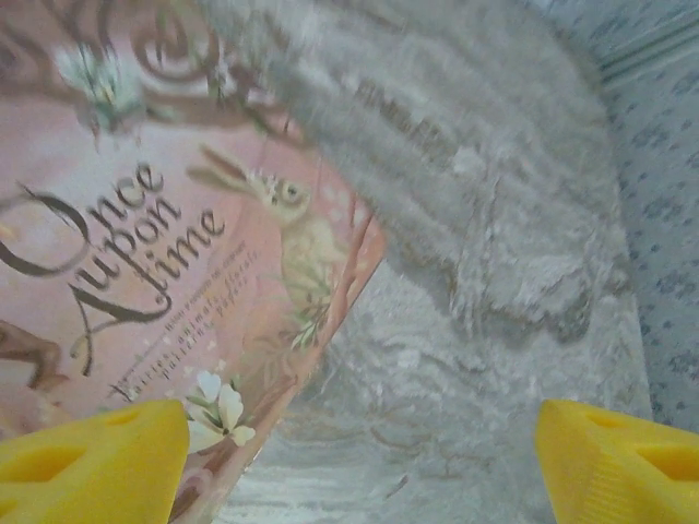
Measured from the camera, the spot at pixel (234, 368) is 168 millimetres away.
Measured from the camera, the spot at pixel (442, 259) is 377 millimetres away.
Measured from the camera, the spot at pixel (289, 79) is 310 millimetres away.
